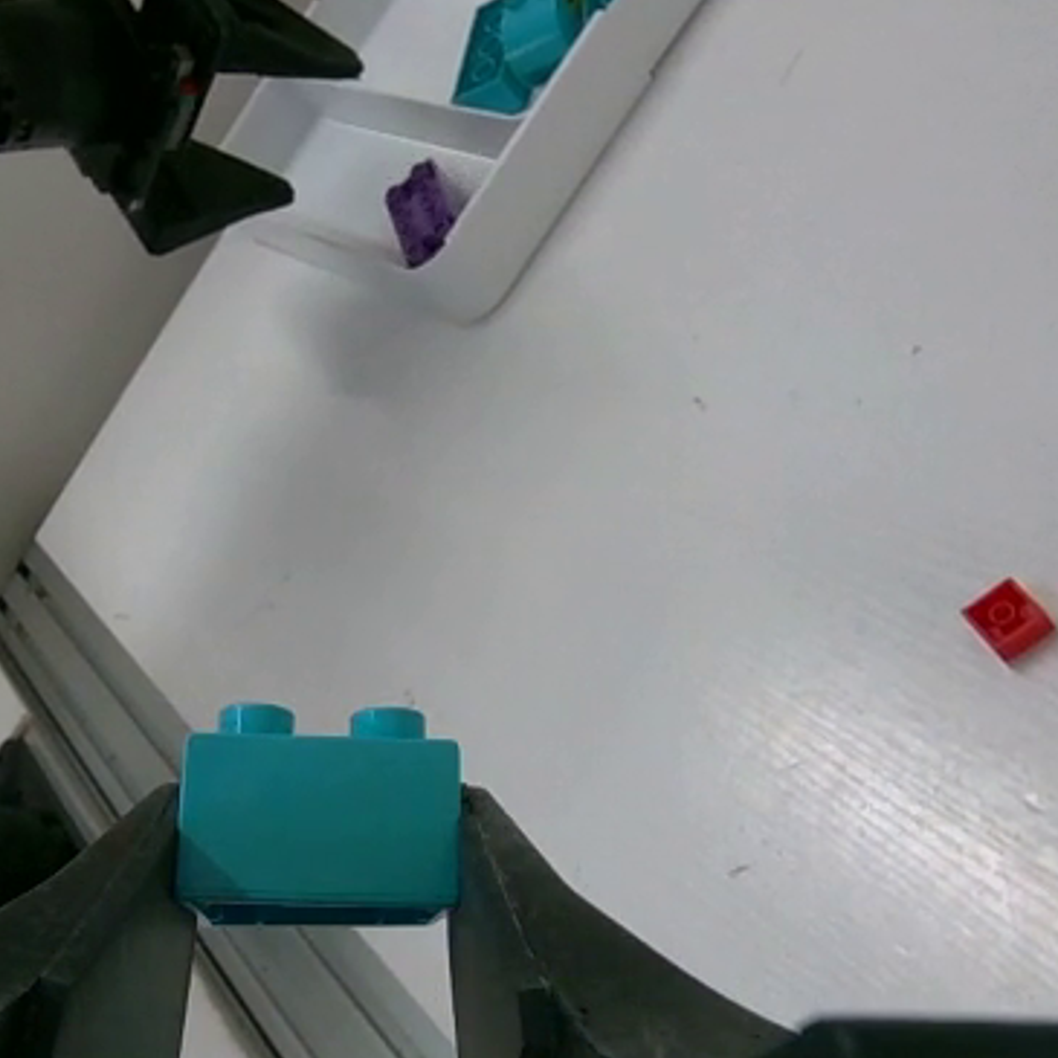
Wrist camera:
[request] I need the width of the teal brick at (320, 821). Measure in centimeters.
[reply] about 2.1 cm
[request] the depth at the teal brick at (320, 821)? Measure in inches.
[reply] about 5.0 in
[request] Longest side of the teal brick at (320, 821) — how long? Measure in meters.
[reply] about 0.031 m
